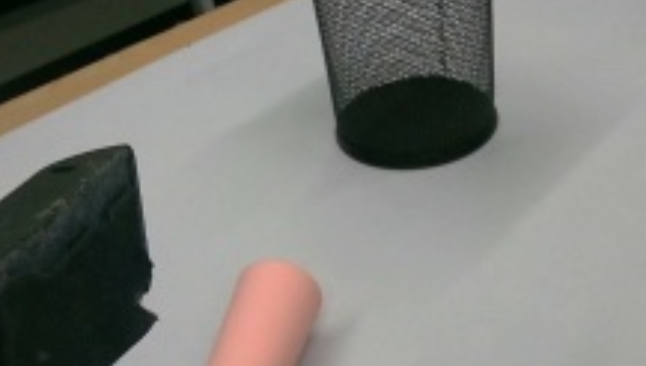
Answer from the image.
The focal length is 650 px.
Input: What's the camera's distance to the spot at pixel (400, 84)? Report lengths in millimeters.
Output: Roughly 285 millimeters.
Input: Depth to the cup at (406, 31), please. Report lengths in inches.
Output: Roughly 10.6 inches.
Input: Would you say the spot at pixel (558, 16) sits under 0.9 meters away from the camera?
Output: Yes.
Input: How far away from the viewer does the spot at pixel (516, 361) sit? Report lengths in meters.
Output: Roughly 0.204 meters.
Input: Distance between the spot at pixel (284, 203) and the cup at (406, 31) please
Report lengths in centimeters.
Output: Roughly 9.5 centimeters.
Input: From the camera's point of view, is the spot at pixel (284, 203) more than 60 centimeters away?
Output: No.
